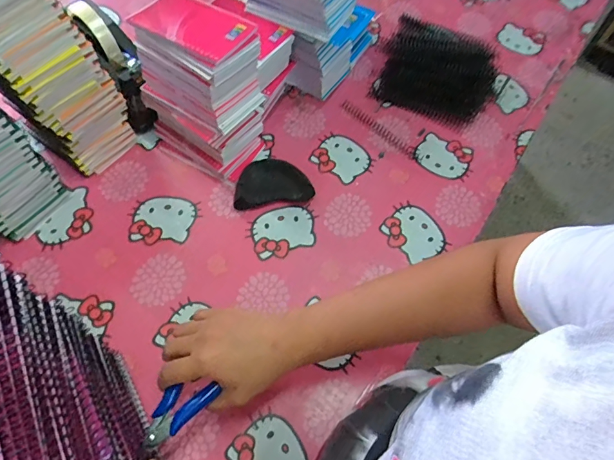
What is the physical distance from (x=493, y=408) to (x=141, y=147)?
56.0 cm

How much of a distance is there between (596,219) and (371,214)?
1502 mm

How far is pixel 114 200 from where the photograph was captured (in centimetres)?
57.0

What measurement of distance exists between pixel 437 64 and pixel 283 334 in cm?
48.9

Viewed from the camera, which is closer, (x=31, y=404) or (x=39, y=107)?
(x=31, y=404)

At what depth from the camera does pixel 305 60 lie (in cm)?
59.9

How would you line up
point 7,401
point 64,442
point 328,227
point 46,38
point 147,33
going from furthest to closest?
point 328,227 → point 147,33 → point 46,38 → point 64,442 → point 7,401

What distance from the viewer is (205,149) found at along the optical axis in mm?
575

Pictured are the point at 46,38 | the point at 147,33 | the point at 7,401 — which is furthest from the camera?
the point at 147,33

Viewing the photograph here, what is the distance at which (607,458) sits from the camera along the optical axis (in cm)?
17.5

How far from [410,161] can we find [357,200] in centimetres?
10.8

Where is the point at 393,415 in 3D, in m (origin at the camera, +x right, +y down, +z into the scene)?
(0.071, 0.153, 0.351)

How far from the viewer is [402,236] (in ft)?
1.844

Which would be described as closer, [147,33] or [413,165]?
[147,33]

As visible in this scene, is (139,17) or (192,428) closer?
(192,428)

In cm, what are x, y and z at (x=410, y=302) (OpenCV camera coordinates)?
(9.1, 6.4, 37.3)

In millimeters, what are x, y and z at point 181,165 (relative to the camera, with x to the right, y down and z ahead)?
(-178, -92, 597)

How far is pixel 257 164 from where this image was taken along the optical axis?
0.581 m

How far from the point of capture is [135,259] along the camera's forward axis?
53.3 cm

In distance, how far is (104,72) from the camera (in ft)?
1.636

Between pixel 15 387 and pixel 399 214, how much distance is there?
46.0cm

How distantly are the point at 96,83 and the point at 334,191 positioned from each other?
0.326 m

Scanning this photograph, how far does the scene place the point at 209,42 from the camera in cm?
48.0
